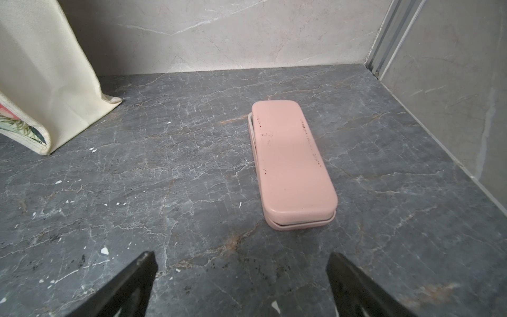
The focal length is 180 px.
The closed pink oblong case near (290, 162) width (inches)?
Approximately 2.8 in.

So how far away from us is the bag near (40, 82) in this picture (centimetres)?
Approximately 23.7 cm.

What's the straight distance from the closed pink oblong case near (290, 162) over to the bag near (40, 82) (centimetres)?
Approximately 34.1 cm.

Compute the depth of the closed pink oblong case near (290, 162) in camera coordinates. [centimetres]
Approximately 18.9 cm.

